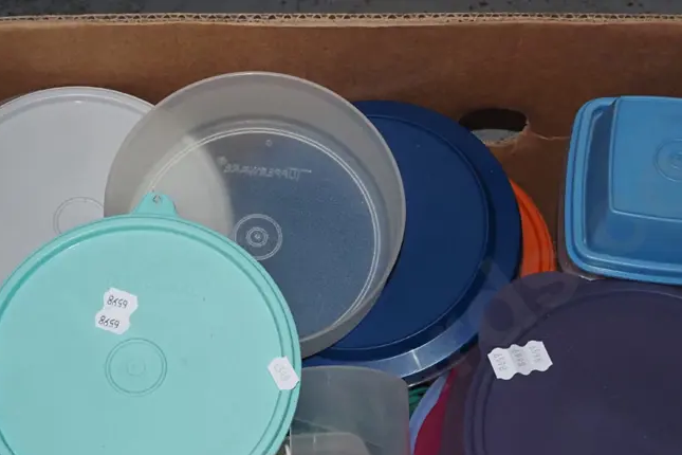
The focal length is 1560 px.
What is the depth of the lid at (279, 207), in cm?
83.0
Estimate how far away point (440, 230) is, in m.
0.824
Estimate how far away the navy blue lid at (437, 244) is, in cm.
83.1
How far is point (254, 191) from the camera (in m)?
0.809
